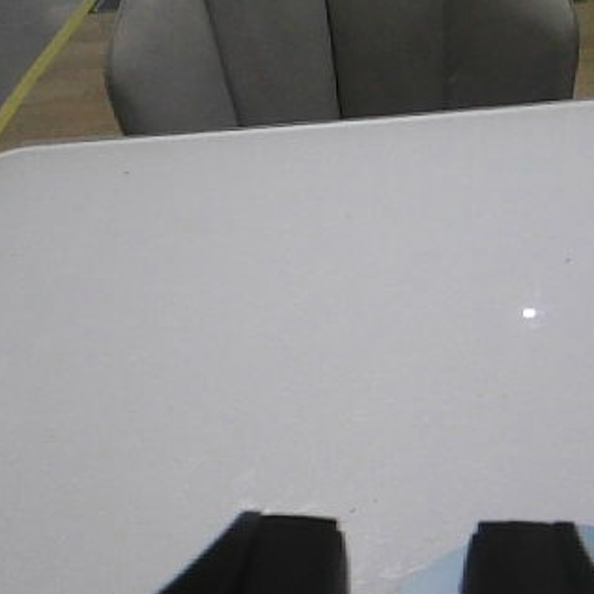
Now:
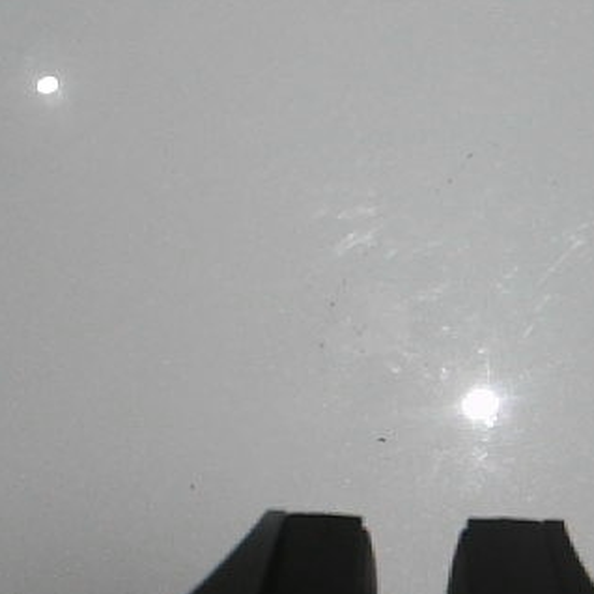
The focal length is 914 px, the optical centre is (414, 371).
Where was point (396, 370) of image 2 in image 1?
out of view
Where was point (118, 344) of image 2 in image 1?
out of view
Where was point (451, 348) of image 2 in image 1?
out of view
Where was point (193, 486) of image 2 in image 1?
out of view
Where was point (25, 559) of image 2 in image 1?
out of view
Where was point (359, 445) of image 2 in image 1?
out of view
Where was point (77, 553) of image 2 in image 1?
out of view
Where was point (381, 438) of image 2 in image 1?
out of view
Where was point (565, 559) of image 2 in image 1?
on the gripper
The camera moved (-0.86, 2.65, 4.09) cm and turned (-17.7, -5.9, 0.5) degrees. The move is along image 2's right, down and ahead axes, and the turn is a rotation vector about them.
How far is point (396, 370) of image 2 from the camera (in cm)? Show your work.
Same point in image 1: out of view, so can't triangulate
Depth ≈ 35.8 cm
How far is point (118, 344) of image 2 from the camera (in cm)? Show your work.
Same point in image 1: out of view, so can't triangulate
Depth ≈ 38.8 cm
